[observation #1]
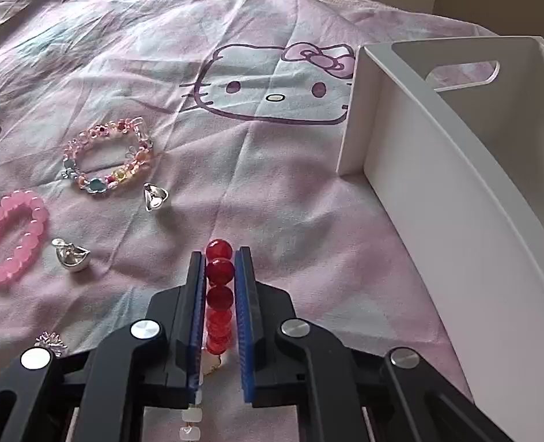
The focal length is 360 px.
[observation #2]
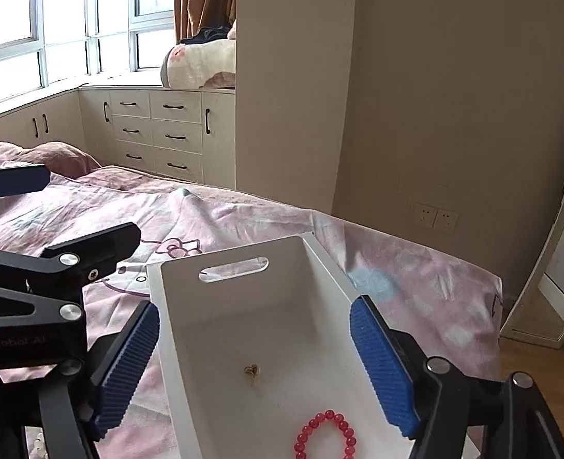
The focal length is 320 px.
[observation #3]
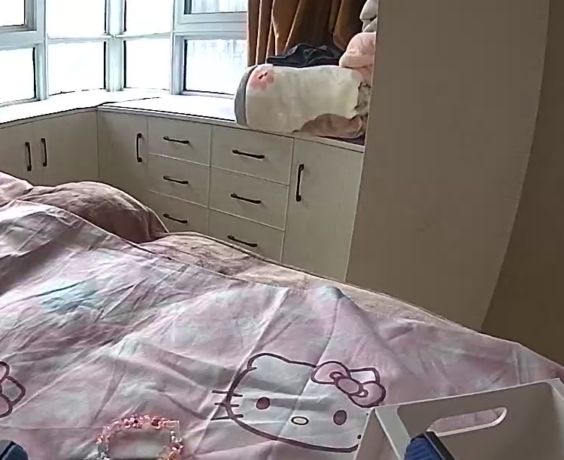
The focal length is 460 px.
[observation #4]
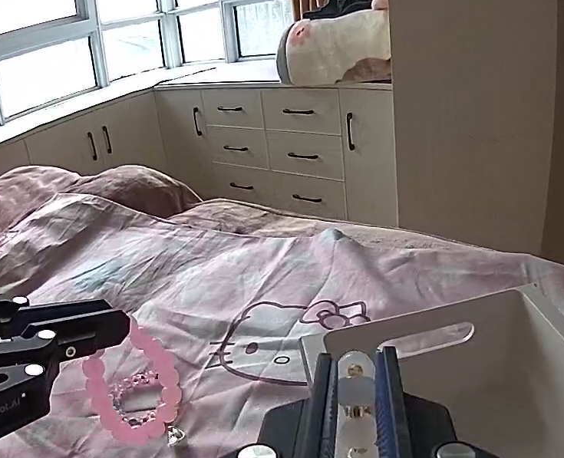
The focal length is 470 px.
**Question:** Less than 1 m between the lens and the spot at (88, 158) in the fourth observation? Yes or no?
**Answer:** no

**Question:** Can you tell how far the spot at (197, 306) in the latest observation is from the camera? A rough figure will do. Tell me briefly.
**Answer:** 0.55 m from the camera.

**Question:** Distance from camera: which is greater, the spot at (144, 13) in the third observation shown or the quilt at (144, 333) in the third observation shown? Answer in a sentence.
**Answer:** The spot at (144, 13) in the third observation shown is further.

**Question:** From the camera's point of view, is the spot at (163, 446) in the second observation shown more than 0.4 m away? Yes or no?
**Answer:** no

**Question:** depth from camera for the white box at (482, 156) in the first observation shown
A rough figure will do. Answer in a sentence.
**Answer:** It's roughly 0.12 m from the lens.

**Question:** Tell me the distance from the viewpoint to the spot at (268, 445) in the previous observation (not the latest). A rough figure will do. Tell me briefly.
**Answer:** Looks like 0.36 m.

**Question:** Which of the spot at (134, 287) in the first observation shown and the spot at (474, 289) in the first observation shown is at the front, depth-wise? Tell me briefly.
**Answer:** the spot at (474, 289) in the first observation shown

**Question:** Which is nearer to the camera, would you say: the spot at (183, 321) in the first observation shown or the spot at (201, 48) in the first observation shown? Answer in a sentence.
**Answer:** The spot at (183, 321) in the first observation shown is closer to the camera.

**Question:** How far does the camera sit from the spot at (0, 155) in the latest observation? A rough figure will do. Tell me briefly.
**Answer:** Approximately 1.67 m.

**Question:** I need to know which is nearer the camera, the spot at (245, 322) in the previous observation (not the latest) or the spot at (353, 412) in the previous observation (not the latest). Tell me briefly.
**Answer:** the spot at (353, 412) in the previous observation (not the latest)

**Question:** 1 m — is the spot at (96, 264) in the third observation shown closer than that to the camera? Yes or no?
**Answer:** yes

